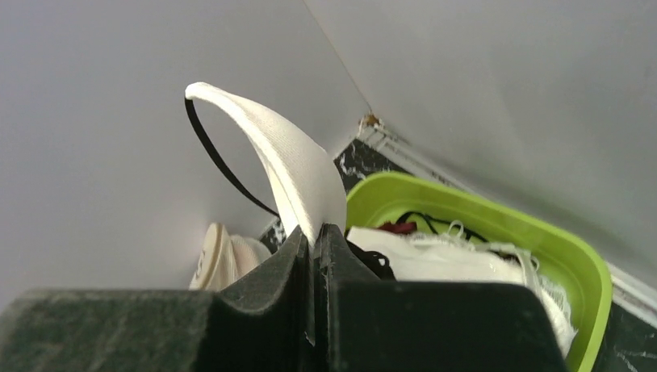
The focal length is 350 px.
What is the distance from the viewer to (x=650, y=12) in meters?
0.189

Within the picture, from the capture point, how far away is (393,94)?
57.0 centimetres

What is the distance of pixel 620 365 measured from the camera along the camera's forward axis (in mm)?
357

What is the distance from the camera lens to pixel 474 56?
0.335 meters

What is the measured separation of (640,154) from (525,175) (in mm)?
162

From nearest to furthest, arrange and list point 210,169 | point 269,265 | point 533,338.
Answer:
point 533,338
point 269,265
point 210,169

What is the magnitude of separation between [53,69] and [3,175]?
0.531 feet

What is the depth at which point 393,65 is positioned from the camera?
1.608 feet

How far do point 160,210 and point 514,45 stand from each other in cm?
57.8

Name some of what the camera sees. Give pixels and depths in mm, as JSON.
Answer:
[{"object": "bra", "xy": [302, 175], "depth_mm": 131}, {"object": "tray", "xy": [516, 227], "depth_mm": 427}]

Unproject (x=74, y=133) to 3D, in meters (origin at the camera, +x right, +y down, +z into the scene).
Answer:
(-0.357, -0.074, 0.493)

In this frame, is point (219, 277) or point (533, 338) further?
point (219, 277)

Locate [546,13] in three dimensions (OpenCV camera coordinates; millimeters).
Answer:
(150, -119, 238)

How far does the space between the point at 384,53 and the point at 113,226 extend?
1.683 ft

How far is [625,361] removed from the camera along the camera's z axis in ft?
1.169

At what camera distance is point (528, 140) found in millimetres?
372

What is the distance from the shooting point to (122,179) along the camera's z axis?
1.828 feet

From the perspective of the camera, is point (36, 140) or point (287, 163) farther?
point (36, 140)
